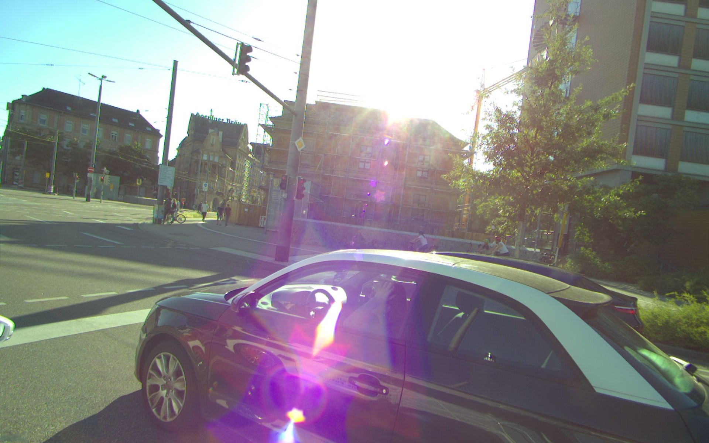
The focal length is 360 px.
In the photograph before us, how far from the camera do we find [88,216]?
22.9 metres

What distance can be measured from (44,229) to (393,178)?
29.2 metres

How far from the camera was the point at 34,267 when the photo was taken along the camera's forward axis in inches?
283

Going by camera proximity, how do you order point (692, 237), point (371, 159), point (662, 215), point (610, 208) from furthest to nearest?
point (371, 159)
point (692, 237)
point (662, 215)
point (610, 208)

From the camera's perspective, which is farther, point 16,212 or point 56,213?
point 56,213

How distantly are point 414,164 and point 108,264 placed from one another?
32.7m

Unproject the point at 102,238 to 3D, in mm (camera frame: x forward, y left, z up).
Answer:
(13711, 9565, -268)

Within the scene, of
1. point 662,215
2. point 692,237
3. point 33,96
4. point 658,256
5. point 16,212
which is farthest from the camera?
point 33,96

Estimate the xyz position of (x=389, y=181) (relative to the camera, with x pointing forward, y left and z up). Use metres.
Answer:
(36.31, -3.29, 4.79)

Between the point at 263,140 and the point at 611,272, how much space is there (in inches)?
1290

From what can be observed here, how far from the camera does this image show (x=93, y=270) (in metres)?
7.57

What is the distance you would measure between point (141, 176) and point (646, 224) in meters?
82.1

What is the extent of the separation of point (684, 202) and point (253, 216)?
31.6m

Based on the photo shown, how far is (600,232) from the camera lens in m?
25.4

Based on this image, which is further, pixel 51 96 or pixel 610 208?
pixel 51 96

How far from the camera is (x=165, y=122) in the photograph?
2385cm

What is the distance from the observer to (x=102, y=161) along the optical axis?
73270 millimetres

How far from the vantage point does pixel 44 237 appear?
1165 centimetres

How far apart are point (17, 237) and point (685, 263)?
34866 mm

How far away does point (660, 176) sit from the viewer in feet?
76.7

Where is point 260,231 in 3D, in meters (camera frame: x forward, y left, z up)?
(28.46, 7.48, -0.02)

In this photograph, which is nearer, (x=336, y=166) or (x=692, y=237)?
(x=692, y=237)

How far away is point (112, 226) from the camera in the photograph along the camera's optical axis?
756 inches
